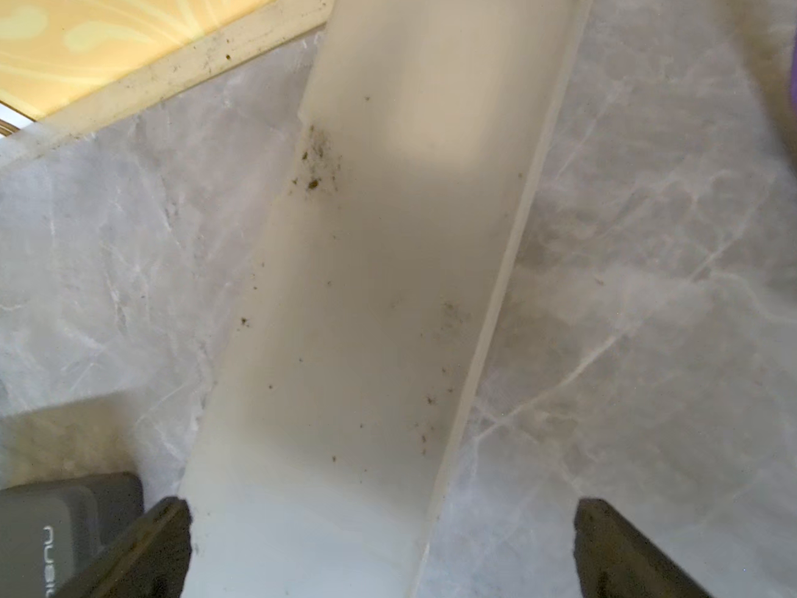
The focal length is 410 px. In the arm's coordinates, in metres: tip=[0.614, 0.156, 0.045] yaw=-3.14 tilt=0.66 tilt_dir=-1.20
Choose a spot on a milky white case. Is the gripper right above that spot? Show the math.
Milky white case: at (378, 235)
Going straight down, the gripper lands at: (381, 501)
Error right in the image ≈ -0.001 m
Error up in the image ≈ 0.066 m
Image right, in the arm's axes = (cos(yaw), sin(yaw)) = (cos(-3.14), sin(-3.14)) = (-1.000, -0.002)
Image up, in the arm's axes = (-sin(yaw), cos(yaw)) = (0.002, -1.000)
Move = error right · image right + error up · image up = -0.001 · (-1.000, -0.002) + 0.066 · (0.002, -1.000) = (0.001, -0.066) m
Target = tip + move = (0.614, 0.156) + (0.001, -0.066) = (0.615, 0.090) m
Length of the move = √(0.001² + (-0.066)²) = 0.066 m
Lined up (within 0.02 m)? 0.066 ≥ 0.02, so no
